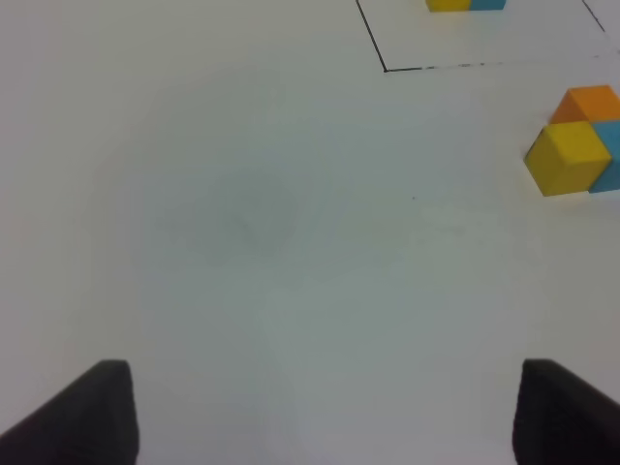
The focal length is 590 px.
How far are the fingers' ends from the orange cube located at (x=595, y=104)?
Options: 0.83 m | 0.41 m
0.41 m
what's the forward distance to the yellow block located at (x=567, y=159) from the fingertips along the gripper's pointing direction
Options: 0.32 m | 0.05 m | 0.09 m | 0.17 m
0.32 m
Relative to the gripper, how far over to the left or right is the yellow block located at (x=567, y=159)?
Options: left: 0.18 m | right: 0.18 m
right: 0.18 m
